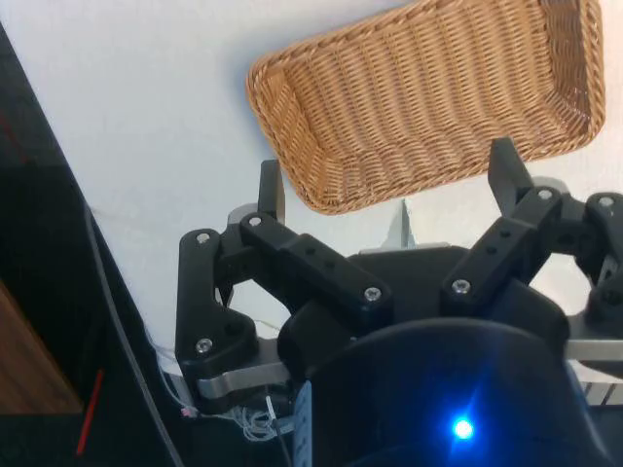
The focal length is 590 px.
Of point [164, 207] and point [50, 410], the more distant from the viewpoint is point [50, 410].
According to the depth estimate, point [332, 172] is 25 in from the camera.
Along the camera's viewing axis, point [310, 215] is 28 in out.
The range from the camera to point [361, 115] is 23 in.
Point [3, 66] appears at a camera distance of 57 in.
